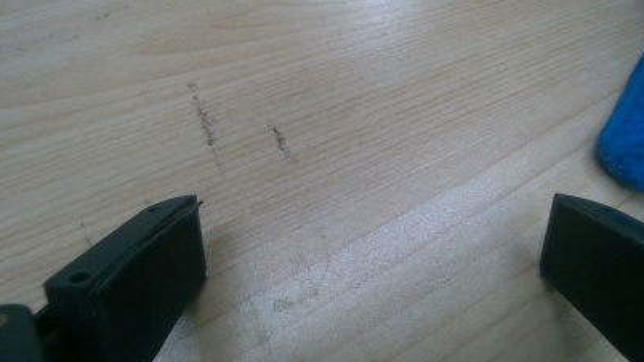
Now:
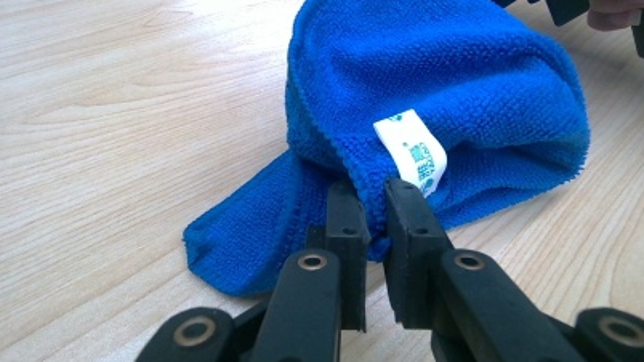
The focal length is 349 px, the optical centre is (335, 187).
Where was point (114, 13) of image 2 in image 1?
out of view
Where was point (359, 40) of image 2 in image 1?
out of view
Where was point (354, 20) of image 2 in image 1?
out of view
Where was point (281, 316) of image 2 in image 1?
on the gripper
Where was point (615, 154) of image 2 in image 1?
out of view
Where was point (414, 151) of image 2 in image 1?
out of view
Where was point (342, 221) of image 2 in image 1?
out of view
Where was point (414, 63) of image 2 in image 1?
out of view
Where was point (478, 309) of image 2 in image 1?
on the gripper
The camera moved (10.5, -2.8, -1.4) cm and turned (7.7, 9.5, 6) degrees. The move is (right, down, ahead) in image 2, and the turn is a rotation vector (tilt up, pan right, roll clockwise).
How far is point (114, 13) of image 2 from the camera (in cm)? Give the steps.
Match in image 1: out of view, so can't triangulate
Depth ≈ 22.3 cm
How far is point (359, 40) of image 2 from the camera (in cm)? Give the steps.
Match in image 1: out of view, so can't triangulate
Depth ≈ 12.8 cm
